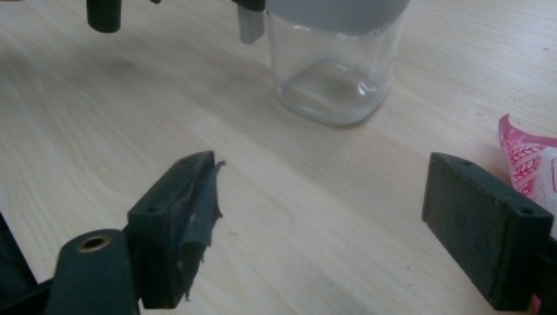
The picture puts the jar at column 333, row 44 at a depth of 19.4cm.
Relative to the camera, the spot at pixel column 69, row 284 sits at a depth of 5.4cm.
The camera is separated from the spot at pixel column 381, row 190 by 17.9cm.
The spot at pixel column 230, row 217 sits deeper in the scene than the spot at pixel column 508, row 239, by 10.8cm.
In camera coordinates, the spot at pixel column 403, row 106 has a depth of 22.3cm.
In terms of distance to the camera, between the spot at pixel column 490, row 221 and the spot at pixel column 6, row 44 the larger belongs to the spot at pixel column 6, row 44.
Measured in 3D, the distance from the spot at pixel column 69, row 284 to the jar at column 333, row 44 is 17.9cm.
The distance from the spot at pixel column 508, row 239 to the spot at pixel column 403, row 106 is 16.9cm.
